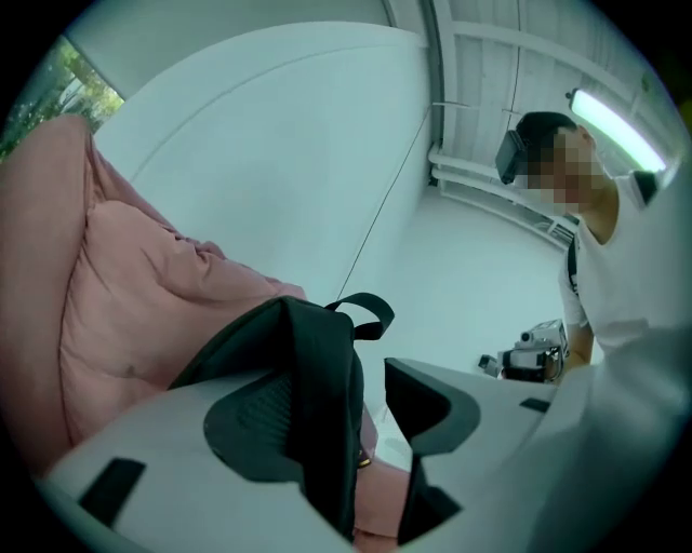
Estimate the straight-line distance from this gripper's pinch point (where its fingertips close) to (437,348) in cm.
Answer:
134.1

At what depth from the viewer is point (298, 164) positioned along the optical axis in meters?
0.345

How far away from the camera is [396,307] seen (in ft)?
4.325

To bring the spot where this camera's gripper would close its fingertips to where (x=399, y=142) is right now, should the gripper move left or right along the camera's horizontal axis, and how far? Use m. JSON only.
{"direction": "right", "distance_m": 0.290}

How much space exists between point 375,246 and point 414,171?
0.736 meters

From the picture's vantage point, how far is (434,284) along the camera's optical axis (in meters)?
1.300

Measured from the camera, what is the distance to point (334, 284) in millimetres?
712

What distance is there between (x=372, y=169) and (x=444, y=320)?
1.207 meters

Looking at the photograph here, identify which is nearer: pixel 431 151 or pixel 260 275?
pixel 260 275

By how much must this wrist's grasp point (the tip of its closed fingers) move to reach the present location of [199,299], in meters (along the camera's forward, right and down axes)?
(0.079, -0.216, -0.022)

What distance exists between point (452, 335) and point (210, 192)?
154.4 cm

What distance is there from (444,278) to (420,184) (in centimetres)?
91.6

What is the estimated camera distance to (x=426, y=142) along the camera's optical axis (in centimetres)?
110.3

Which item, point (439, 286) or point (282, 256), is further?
point (439, 286)

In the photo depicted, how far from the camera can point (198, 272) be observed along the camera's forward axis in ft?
0.623

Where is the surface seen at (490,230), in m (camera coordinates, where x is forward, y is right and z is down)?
(1.309, 1.495, -0.486)

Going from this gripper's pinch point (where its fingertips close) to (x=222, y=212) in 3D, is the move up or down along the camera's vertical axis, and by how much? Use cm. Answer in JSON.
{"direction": "up", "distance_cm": 17.7}

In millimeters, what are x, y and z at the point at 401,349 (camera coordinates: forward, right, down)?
(1192, 454, 567)

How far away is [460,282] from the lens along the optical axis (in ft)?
4.079

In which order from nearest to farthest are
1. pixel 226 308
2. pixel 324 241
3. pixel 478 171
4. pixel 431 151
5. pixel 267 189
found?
1. pixel 226 308
2. pixel 267 189
3. pixel 324 241
4. pixel 478 171
5. pixel 431 151

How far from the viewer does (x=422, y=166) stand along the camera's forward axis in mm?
1220

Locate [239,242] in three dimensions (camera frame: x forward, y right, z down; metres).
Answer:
(0.306, -0.221, -0.075)

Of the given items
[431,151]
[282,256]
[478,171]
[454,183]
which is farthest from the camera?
[454,183]

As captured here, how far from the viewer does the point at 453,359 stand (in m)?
1.058

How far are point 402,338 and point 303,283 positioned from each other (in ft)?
3.370

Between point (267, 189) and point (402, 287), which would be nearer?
point (267, 189)

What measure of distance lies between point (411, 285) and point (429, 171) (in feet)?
4.539
